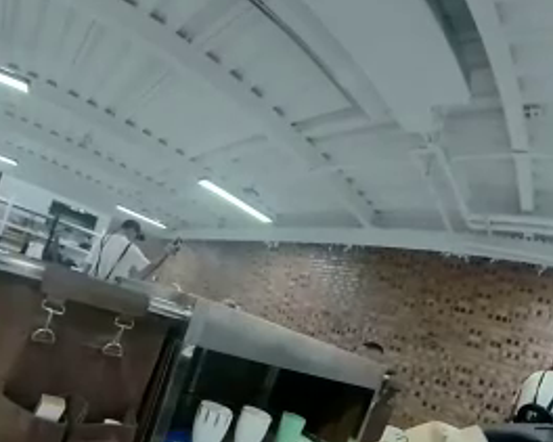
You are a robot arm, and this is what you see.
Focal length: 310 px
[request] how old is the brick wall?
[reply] can't tell from the photo
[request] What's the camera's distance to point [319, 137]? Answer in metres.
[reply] 3.01
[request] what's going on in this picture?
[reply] it's a tilted view of a room with a white beamed ceiling, strip lights and a brick wall, with a person in a white top at the left and some cups at the bottom.
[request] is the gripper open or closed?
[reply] can't tell, no gripper is clearly visible
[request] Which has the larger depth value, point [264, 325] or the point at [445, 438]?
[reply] point [264, 325]
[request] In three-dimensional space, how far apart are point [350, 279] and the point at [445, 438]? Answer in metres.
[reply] 3.72
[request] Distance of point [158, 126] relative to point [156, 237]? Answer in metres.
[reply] 1.90
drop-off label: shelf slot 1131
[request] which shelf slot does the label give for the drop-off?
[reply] it's shelf slot 1131.
